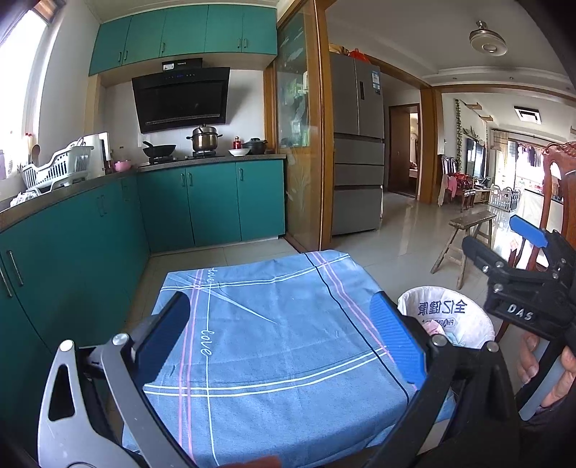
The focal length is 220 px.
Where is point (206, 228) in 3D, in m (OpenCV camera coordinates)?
(-0.623, -0.026, 1.851)

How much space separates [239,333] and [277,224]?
1701 mm

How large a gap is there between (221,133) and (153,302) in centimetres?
173.0

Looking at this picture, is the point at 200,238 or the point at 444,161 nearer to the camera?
the point at 200,238

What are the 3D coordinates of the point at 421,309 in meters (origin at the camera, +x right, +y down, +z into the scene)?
(0.395, 0.216, 0.495)

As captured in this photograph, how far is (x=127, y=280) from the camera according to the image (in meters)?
1.122

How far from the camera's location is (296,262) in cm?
65.5

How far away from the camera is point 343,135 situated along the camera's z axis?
1828mm

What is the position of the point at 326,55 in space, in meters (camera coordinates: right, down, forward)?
(0.331, -1.227, 1.157)

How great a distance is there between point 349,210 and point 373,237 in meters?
0.388

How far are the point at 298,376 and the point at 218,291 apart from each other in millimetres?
305

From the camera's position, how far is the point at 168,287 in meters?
0.535

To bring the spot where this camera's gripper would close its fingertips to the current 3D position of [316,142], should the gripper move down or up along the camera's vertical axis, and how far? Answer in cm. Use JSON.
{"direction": "up", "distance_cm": 63.3}

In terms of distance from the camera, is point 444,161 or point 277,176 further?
point 444,161

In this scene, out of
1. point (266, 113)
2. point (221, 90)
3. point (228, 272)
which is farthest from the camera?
point (266, 113)

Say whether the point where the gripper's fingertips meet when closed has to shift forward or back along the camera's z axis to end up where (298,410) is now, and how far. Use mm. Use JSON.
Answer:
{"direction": "forward", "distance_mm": 106}

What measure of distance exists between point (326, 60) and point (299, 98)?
39.6 cm

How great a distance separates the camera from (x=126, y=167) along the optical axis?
1.306 metres

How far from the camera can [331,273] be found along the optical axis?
56.7cm

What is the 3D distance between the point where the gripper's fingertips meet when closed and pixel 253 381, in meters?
0.258

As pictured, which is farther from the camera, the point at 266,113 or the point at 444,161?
the point at 444,161

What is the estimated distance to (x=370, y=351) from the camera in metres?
0.330

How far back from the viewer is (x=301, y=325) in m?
0.414

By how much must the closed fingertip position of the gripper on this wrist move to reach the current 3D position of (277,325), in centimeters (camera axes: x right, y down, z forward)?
(-0.2, 15.3, 28.4)

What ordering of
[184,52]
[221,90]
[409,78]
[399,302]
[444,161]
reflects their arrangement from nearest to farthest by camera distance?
[399,302] → [184,52] → [221,90] → [409,78] → [444,161]

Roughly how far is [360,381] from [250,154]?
6.270 feet

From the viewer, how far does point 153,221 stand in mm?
1662
